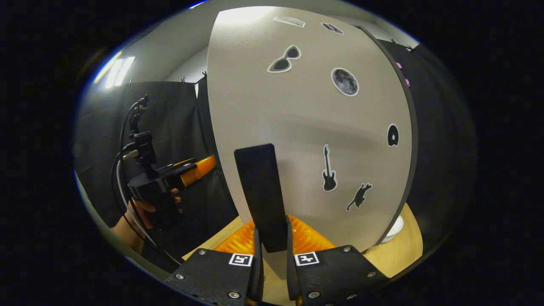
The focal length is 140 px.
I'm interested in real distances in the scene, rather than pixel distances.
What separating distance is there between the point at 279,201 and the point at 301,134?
3.11 inches

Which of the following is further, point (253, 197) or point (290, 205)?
point (290, 205)

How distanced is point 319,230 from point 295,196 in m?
0.075

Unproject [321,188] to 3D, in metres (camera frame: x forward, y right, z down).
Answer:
(0.147, 0.057, 0.042)

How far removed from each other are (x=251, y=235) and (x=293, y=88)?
167mm

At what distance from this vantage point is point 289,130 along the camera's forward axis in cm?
13.6

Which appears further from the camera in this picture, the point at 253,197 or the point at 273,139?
the point at 273,139

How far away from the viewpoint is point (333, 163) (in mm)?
142

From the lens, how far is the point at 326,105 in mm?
131

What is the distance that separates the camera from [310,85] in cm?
12.7

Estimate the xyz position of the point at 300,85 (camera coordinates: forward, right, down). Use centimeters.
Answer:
(12.7, 3.0, -8.8)

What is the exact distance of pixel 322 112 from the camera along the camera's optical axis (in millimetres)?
132

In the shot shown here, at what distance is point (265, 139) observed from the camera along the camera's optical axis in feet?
0.451

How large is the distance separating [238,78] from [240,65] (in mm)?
23

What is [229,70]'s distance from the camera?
124mm

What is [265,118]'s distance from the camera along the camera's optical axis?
0.135 metres

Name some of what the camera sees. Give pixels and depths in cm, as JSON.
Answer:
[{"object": "swung-out grey stickered door", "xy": [310, 127], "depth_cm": 13.5}]

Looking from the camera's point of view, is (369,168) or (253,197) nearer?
(253,197)
